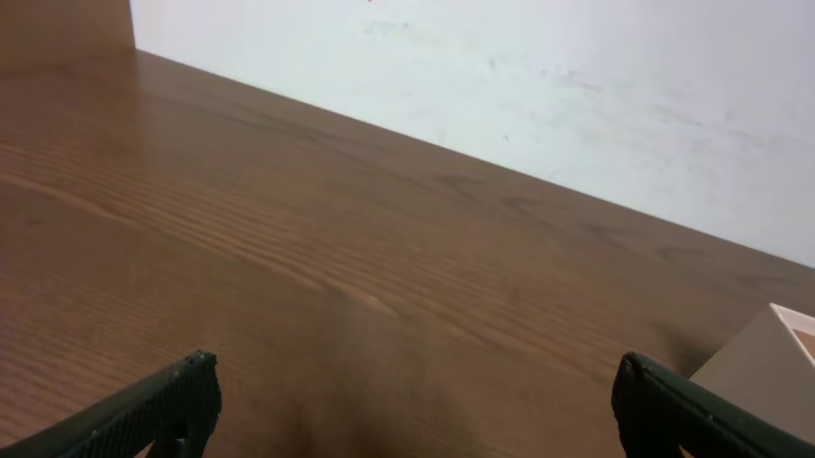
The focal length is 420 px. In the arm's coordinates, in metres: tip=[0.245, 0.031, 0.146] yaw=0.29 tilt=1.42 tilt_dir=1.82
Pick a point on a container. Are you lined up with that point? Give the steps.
Container: at (764, 363)
Where the gripper would land, going straight down: below the image
Gap right in the image ≈ 0.276 m
Gap up in the image ≈ 0.120 m
Image right, in the arm's axes = (cos(yaw), sin(yaw)) = (cos(0.29), sin(0.29)) = (0.958, 0.286)
Image up, in the arm's axes = (-sin(yaw), cos(yaw)) = (-0.286, 0.958)
Move = gap right * image right + gap up * image up = 0.276 * (0.958, 0.286) + 0.120 * (-0.286, 0.958) = (0.230, 0.194) m
New position = tip + move = (0.245, 0.031) + (0.230, 0.194) = (0.475, 0.225) m
Length of the move = sqrt(0.230^2 + 0.194^2) = 0.301 m
Lined up (within 0.02 m)? 0.301 >= 0.02, so no
